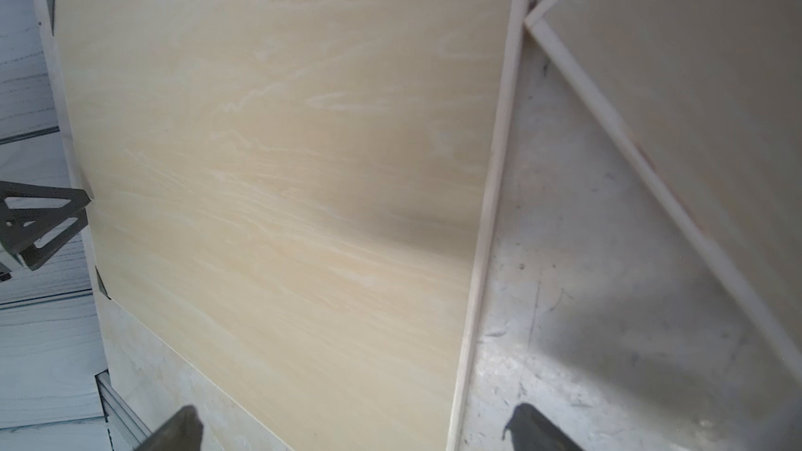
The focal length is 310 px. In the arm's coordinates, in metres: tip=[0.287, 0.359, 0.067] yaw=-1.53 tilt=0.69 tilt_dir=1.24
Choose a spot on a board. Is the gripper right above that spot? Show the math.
Board: pixel (672, 28)
Going straight down, the gripper lands at: (433, 334)
Offset right in the picture: about 0.058 m
Offset up in the picture: about 0.100 m
Picture right, in the arm's axes = (cos(yaw), sin(yaw)) = (cos(-1.53), sin(-1.53)) = (0.041, -0.999)
Picture up, in the arm's axes = (-sin(yaw), cos(yaw)) = (0.999, 0.041)
Move = offset right * picture right + offset up * picture up = 0.058 * (0.041, -0.999) + 0.100 * (0.999, 0.041) = (0.102, -0.054) m
Goal = tip + move = (0.287, 0.359) + (0.102, -0.054) = (0.389, 0.305) m
Length of the move = sqrt(0.102^2 + (-0.054)^2) = 0.115 m
Lined up (within 0.02 m)? 0.115 >= 0.02, so no
